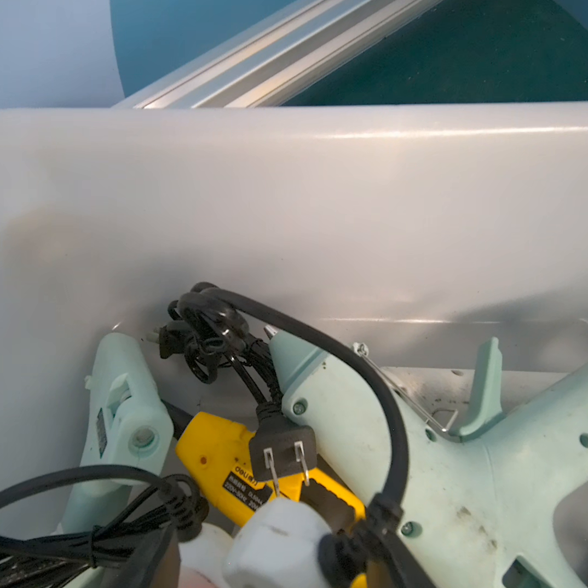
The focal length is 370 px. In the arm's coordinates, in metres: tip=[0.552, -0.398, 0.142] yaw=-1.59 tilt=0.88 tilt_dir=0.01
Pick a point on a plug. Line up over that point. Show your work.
Plug: pixel (281, 445)
Where the gripper would land: (277, 533)
Offset right in the picture ≈ 0.001 m
Offset up in the picture ≈ 0.025 m
Picture right, in the arm's axes = (cos(yaw), sin(yaw)) = (cos(-1.59), sin(-1.59)) = (-0.019, -1.000)
Picture up, in the arm's axes = (-sin(yaw), cos(yaw)) = (1.000, -0.019)
Move = offset right · picture right + offset up · picture up = 0.001 · (-0.019, -1.000) + 0.025 · (1.000, -0.019) = (0.025, -0.001) m
New position = tip + move = (0.552, -0.398) + (0.025, -0.001) = (0.577, -0.399) m
Length of the move = √(0.025² + (-0.001)²) = 0.025 m
Lined up already (within 0.02 m)? 0.025 ≥ 0.02, so no
